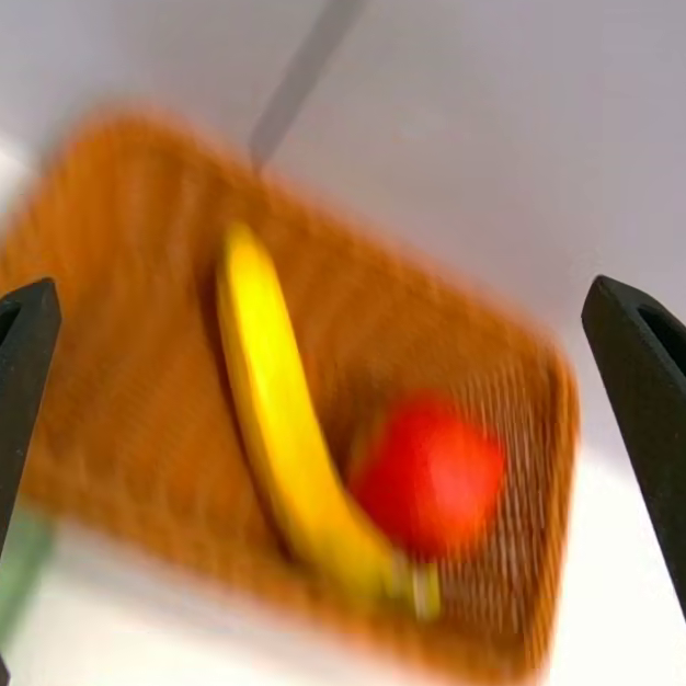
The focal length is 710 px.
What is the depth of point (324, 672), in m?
0.35
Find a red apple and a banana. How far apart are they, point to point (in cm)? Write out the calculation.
Red apple: pixel (430, 467), depth ≈ 32.1 cm
Banana: pixel (336, 541), depth ≈ 32.1 cm
Offset across the image ≈ 5.4 cm
Depth offset = 32.1 − 32.1 = 0.0 cm
Total distance = √(offset across the image² + depth offset²) = √(5.4² + 0.0²) = 5.4 cm
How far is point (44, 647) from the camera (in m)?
0.31
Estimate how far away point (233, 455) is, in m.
0.37
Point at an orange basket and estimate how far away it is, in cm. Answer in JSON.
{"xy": [137, 472], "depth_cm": 35.1}
